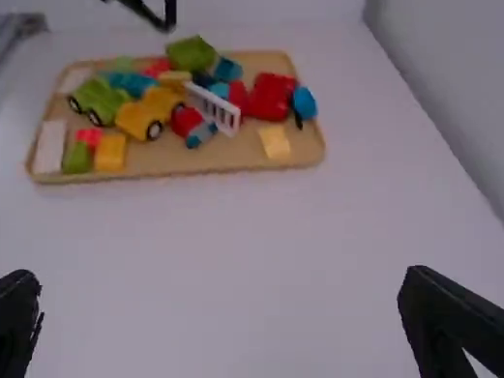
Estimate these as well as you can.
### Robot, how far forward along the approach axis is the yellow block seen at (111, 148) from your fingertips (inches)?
14.1 inches.

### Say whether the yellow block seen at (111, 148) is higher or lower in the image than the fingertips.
Higher.

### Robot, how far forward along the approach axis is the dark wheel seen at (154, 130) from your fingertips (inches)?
15.5 inches.

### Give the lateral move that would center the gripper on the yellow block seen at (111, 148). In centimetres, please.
Left: 13.6 centimetres.

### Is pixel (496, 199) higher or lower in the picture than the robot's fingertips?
Higher.

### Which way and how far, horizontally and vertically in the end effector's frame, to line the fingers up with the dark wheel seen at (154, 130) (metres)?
Left: 0.088 metres; down: 0.124 metres.

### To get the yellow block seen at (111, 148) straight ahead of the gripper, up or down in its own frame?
Down.

